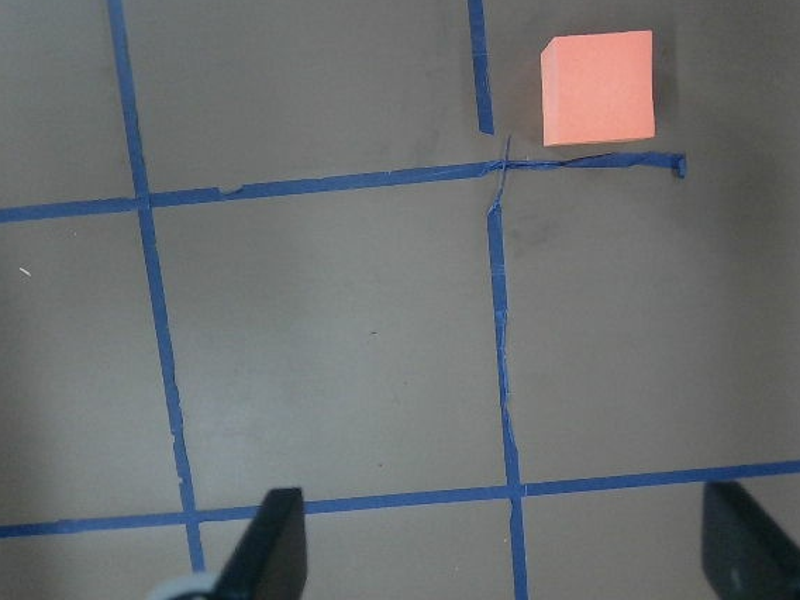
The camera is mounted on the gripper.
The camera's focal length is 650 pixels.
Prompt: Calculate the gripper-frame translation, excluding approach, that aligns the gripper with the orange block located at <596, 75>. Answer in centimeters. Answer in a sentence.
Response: The move is 7.2 cm right and 14.5 cm up.

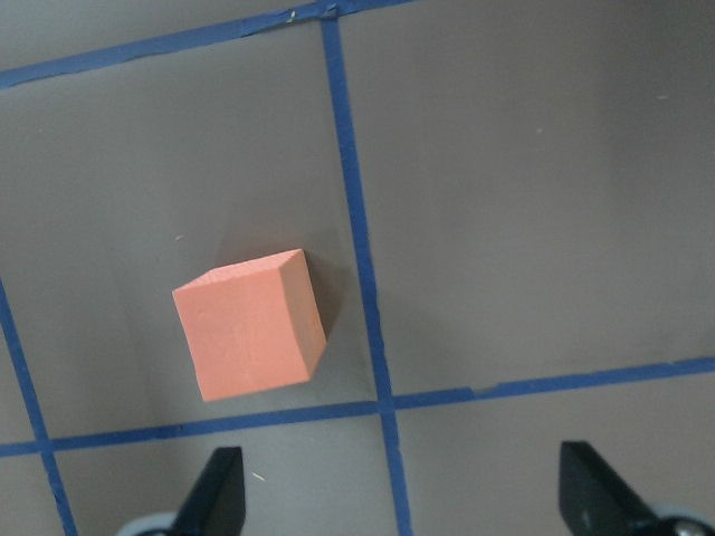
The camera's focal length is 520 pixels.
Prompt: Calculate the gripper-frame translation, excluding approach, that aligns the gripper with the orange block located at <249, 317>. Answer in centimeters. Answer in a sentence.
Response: The move is 7.7 cm left and 1.6 cm up.

